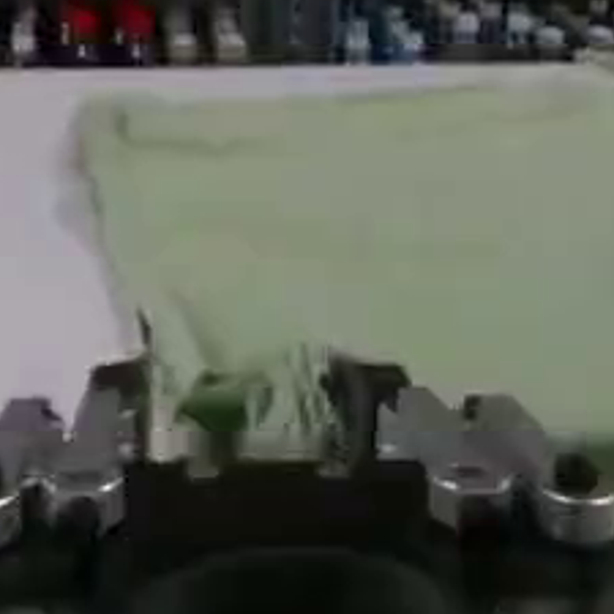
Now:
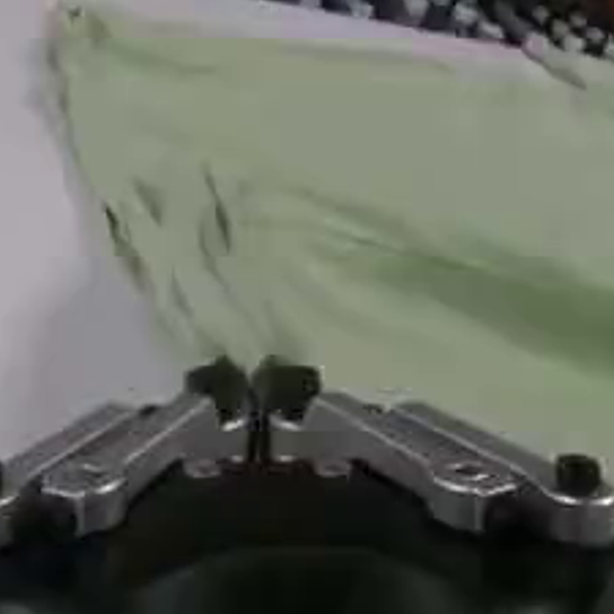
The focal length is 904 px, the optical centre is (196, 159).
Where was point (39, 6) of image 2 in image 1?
[64, 113]
